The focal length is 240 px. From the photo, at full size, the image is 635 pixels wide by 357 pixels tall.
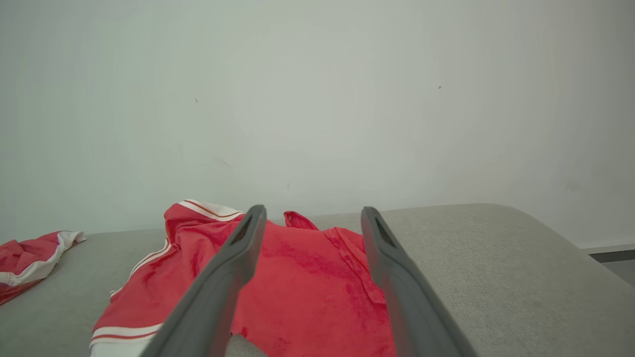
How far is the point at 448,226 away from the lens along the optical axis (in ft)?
1.205

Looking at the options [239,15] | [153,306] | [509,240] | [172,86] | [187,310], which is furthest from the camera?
[172,86]

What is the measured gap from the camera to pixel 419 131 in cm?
55.3

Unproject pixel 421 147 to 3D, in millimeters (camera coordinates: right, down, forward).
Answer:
(243, -118, 567)

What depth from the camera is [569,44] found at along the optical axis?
453mm

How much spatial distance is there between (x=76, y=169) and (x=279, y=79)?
2.181 ft

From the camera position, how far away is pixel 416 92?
0.523 meters

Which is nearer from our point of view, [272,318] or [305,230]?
[272,318]

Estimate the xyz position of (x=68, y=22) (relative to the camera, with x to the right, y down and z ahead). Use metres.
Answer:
(-0.586, -0.414, 0.534)

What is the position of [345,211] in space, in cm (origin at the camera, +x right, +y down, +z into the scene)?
(7.4, 3.7, 65.4)

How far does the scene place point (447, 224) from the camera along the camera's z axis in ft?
1.234

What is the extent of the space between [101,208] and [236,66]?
2.037 ft

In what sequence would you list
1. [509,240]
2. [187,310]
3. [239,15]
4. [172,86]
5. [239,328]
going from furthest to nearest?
[172,86] > [239,15] > [509,240] > [239,328] > [187,310]

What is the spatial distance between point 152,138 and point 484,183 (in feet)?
2.786

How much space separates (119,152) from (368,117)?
669 millimetres

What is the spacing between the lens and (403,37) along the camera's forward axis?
48.7cm

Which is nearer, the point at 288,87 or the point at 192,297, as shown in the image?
the point at 192,297

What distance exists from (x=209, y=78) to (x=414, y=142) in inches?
19.64

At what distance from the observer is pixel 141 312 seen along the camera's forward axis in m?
0.263

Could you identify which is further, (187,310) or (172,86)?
(172,86)

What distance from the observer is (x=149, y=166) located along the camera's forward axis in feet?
2.171

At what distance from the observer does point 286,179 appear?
25.02 inches

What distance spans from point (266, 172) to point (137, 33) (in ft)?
1.388
